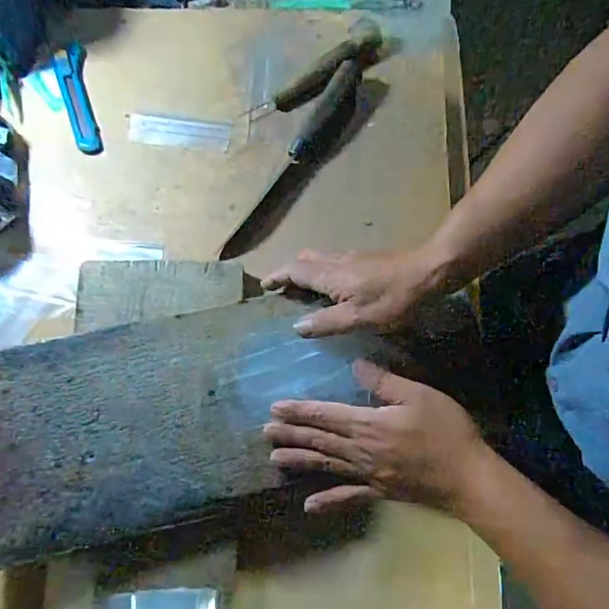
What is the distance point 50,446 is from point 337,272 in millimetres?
281

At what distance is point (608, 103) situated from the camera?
33.3 centimetres

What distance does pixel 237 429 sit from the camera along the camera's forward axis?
0.41 meters

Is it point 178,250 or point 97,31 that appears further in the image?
point 97,31

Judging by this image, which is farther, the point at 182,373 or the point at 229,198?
the point at 229,198

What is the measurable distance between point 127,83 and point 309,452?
0.46 meters

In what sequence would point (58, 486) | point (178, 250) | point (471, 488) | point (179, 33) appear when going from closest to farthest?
point (471, 488) → point (58, 486) → point (178, 250) → point (179, 33)

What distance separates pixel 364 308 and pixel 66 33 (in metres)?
0.48

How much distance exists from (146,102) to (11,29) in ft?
0.51

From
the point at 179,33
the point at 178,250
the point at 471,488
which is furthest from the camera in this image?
the point at 179,33

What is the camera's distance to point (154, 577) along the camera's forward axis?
1.307 feet

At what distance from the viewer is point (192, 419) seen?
416mm

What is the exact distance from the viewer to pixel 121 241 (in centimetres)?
51.8

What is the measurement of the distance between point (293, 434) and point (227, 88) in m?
0.39

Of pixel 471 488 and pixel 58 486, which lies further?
pixel 58 486

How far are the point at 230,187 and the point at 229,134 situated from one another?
64 millimetres

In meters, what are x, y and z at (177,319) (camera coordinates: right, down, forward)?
(-0.115, 0.014, 0.441)

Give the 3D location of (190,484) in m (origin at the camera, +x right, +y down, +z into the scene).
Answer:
(-0.096, 0.152, 0.405)

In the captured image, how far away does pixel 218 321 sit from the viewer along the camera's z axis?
44.2 centimetres

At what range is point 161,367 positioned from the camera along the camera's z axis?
429 mm

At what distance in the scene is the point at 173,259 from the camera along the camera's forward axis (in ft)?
1.66

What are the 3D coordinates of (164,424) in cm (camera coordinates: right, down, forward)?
(-12.1, 10.4, 41.5)

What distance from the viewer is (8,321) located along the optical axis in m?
0.50
